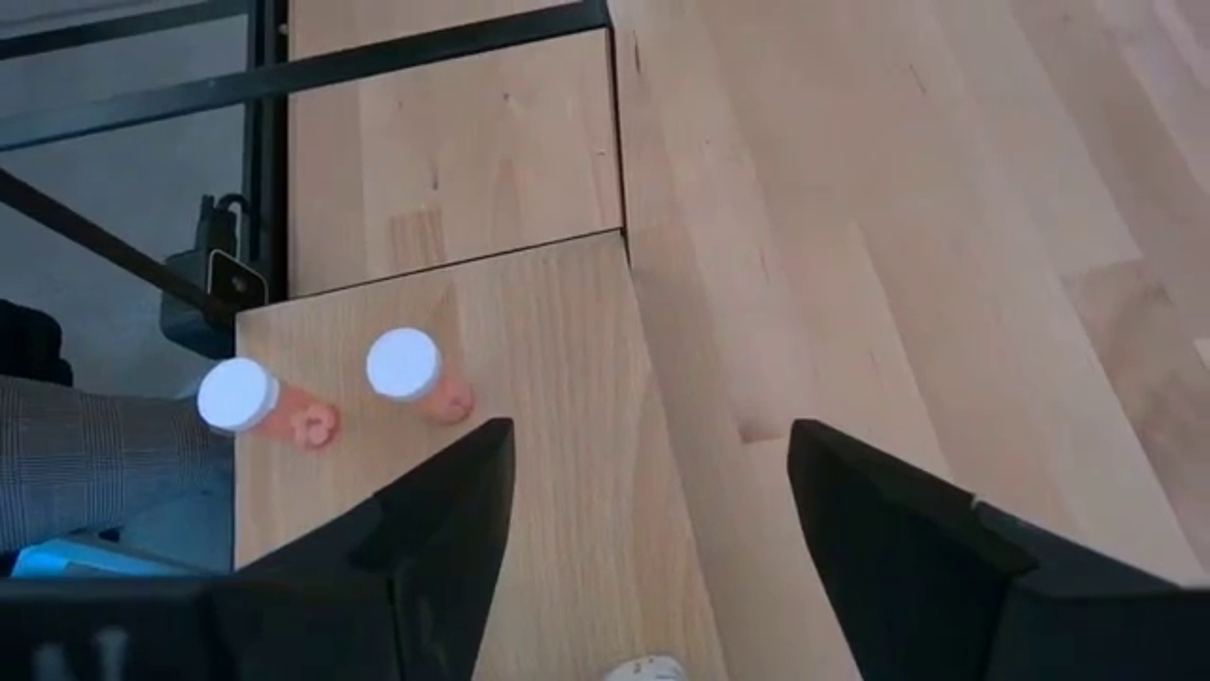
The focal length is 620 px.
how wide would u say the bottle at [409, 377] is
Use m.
0.022 m
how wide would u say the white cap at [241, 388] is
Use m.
0.027 m
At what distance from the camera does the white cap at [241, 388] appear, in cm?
22.4 cm
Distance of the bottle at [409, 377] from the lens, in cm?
22.2 cm
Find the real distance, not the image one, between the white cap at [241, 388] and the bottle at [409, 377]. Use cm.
6.3 cm
